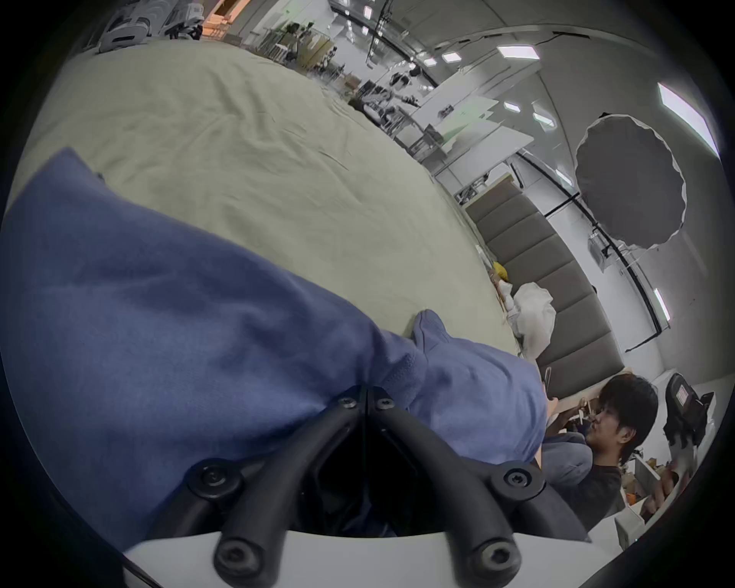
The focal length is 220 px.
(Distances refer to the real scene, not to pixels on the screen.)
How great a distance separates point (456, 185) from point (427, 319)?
307.9 centimetres

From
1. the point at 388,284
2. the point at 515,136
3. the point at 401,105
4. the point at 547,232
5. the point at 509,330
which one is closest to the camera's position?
the point at 388,284

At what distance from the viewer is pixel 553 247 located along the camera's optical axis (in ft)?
2.282

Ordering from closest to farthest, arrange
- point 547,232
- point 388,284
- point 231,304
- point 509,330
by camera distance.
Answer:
point 231,304 → point 388,284 → point 509,330 → point 547,232

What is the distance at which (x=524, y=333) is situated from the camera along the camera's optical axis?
543 mm

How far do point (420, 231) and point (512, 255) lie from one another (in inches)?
31.29

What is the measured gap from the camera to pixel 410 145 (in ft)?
13.435

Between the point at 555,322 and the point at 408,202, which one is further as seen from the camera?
the point at 555,322

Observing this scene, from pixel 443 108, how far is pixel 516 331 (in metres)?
6.011

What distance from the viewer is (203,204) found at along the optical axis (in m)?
0.093

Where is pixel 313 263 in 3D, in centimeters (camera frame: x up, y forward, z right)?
(2.0, 13.9, -3.6)

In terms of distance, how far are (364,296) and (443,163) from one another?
393.9cm

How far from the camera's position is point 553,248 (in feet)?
2.284

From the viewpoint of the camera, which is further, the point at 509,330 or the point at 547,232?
the point at 547,232

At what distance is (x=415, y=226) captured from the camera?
312 mm

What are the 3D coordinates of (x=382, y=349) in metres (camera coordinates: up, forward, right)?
(-0.032, 0.123, 0.008)

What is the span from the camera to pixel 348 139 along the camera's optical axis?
1.079ft

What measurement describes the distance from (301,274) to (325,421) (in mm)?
86

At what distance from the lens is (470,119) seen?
8.708 feet

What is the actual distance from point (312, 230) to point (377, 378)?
110 mm

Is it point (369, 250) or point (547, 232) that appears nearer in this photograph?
point (369, 250)

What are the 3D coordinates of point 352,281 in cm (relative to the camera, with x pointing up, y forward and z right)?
(0.9, 15.7, -1.1)

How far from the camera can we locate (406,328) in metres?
0.176
